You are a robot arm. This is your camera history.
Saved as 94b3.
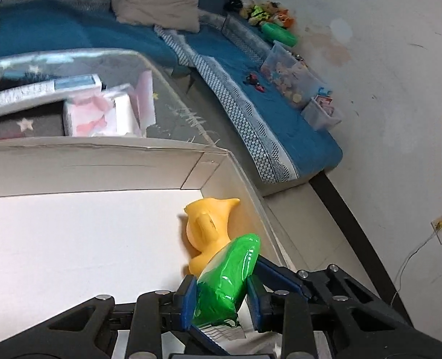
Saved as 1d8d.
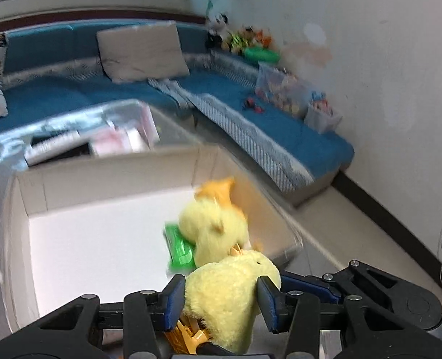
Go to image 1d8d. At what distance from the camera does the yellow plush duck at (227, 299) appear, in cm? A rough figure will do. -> 13
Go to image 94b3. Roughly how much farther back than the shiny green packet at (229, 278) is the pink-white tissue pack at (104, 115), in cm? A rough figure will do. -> 12
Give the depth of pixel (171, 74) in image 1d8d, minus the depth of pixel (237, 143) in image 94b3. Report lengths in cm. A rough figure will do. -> 48
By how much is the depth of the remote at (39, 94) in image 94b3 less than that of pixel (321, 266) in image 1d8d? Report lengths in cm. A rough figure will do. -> 9
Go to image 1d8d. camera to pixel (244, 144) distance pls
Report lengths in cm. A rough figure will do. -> 136
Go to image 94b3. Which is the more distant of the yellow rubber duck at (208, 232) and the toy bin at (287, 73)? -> toy bin
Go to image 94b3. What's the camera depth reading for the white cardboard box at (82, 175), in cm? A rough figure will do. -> 24
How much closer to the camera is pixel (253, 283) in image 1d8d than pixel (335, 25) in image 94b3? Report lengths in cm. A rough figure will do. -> 141
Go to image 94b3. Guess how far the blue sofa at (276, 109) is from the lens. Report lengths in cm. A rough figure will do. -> 145
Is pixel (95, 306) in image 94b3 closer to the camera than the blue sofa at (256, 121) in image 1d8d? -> Yes.
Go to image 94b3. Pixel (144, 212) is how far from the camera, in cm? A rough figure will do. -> 28
